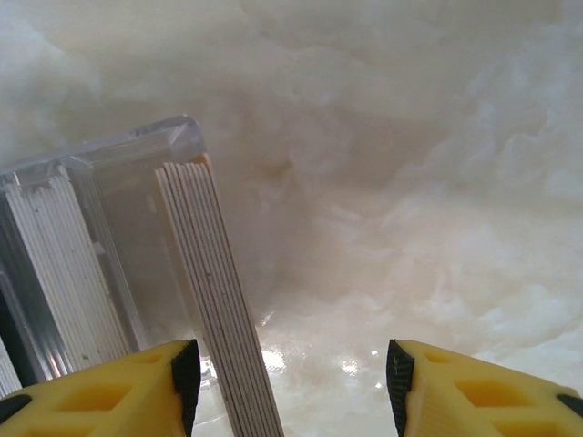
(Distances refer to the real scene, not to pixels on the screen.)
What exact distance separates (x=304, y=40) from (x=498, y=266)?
0.412 feet

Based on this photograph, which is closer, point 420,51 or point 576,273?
point 420,51

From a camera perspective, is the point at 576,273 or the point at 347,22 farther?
the point at 576,273

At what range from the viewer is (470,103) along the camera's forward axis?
14.3 cm

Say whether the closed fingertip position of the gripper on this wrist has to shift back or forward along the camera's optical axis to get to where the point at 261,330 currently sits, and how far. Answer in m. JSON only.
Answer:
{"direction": "forward", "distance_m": 0.063}

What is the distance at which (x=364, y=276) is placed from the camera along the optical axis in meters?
0.154

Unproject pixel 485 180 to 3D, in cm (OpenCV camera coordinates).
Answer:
(8.2, -1.8, 14.9)

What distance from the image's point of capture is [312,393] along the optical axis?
6.44 inches

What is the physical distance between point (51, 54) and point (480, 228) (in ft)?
0.603

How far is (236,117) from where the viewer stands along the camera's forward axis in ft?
0.457

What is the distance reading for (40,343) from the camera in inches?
5.32

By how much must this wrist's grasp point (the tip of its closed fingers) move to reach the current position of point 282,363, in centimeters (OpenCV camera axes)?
(-0.5, 2.8, 6.7)

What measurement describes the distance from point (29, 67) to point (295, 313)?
0.141 m

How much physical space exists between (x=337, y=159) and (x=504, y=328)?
4.32 inches

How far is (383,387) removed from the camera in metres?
0.165

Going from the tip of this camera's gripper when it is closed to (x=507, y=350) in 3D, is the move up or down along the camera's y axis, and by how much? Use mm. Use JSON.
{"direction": "down", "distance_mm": 25}

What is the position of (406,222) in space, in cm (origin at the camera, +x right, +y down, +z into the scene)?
(4.8, 0.0, 15.1)

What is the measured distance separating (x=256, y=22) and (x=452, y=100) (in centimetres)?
8.2

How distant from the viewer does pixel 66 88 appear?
13.4 cm

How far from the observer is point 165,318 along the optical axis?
151 mm

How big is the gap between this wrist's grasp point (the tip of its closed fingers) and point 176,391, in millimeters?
30

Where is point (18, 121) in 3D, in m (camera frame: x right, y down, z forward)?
(-0.104, -0.039, 0.135)

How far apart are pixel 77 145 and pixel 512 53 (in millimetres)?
174

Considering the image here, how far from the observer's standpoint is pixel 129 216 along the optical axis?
14.2 centimetres
